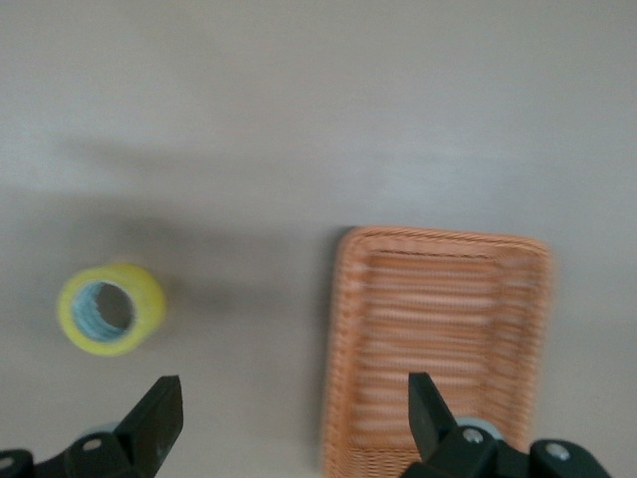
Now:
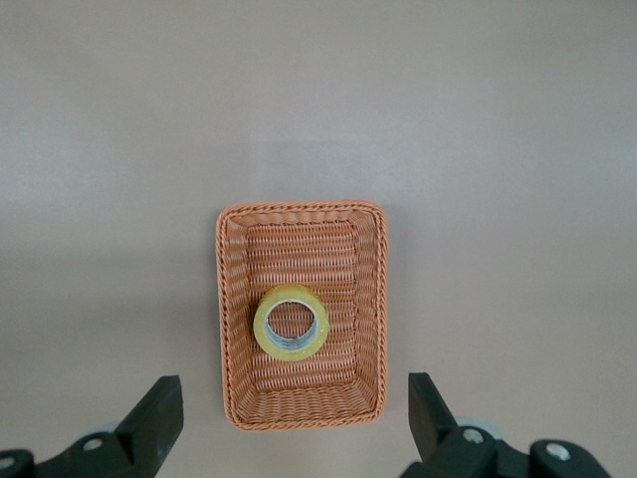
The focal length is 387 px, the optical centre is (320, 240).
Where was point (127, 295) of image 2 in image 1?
[215, 315]
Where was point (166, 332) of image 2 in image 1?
[255, 363]
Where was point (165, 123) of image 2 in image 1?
[286, 117]
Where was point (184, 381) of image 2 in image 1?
[268, 423]
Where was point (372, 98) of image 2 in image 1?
[538, 110]
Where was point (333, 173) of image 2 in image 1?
[479, 197]
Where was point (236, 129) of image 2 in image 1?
[369, 133]
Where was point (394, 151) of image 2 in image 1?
[556, 178]
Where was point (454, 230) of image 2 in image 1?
[616, 281]
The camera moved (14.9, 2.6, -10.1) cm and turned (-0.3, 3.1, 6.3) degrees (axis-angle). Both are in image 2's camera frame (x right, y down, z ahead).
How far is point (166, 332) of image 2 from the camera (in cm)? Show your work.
Match in image 1: (255, 363)
Lens distortion: small
Corrected for the turn = (255, 363) rotated by (0.3, -3.1, -6.3) degrees = (247, 370)
Disparity in x = 247 - 166 = 81 px
Pixels from centre = 247 - 320 = -73 px
Depth = (focal length * move right - pixels from centre * move ahead) / disparity = (387 * 14.9 - (-73) * (-10.1)) / 81 = (5766.3 - 737.3) / 81 = 5029 / 81 = 62.1 cm
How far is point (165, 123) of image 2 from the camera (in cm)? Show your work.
Match in image 1: (286, 117)
Lens distortion: small
Corrected for the turn = (286, 117) rotated by (0.3, -3.1, -6.3) degrees = (251, 120)
Disparity in x = 251 - 165 = 86 px
Pixels from centre = 251 - 320 = -69 px
Depth = (focal length * move right - pixels from centre * move ahead) / disparity = (387 * 14.9 - (-69) * (-10.1)) / 86 = (5766.3 - 696.9) / 86 = 5069.4 / 86 = 58.9 cm
